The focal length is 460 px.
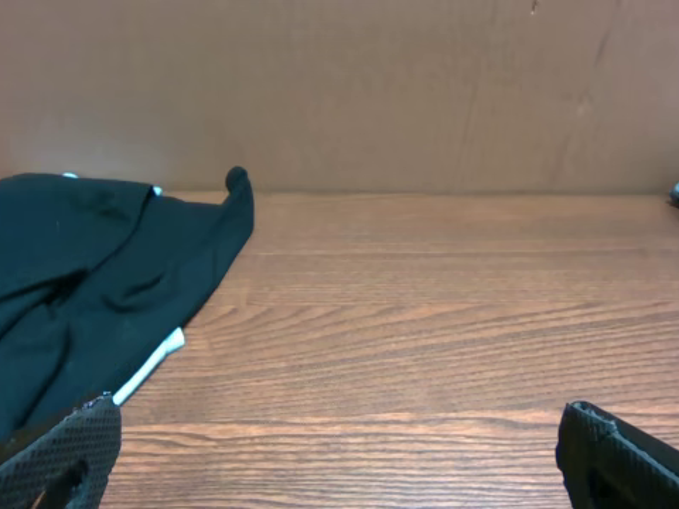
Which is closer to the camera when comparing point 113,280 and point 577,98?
point 113,280

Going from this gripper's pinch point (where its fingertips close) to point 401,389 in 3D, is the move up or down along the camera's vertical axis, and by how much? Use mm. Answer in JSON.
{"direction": "down", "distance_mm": 62}

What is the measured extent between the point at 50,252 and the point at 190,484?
10.65 inches

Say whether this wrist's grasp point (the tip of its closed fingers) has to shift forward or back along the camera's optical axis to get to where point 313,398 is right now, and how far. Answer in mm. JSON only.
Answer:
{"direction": "forward", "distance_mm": 222}

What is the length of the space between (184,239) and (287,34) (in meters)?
0.253

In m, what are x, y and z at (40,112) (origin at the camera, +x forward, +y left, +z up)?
(0.548, 0.358, 0.171)

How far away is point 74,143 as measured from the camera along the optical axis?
1.879ft

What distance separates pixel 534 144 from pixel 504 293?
0.890 ft

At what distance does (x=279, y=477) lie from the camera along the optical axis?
0.870ft

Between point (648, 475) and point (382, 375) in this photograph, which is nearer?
point (648, 475)

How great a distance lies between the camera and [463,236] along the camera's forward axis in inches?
20.90

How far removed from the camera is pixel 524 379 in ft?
1.114

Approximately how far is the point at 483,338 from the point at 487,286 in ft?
0.267

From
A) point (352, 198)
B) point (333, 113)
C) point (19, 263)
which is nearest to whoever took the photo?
point (19, 263)

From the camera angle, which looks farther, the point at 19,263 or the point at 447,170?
the point at 447,170

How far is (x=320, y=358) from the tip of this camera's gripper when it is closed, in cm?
26.0

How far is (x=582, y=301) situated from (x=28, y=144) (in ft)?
2.157

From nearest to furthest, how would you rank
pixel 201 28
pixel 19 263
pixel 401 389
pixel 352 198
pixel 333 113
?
pixel 401 389 → pixel 19 263 → pixel 201 28 → pixel 333 113 → pixel 352 198

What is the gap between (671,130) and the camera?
611mm

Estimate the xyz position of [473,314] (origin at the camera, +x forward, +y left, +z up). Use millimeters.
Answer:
(406, -118, -53)

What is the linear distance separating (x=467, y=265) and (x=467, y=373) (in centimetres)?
16.1

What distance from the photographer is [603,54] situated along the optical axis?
0.544 m

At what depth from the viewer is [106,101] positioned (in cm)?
54.3

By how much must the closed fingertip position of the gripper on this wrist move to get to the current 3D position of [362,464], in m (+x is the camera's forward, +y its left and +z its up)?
(0.179, -0.014, -0.092)

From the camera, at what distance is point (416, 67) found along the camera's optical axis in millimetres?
537

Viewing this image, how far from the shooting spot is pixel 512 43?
0.528m

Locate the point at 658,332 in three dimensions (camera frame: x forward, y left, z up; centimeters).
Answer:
(39.2, -27.6, -6.8)
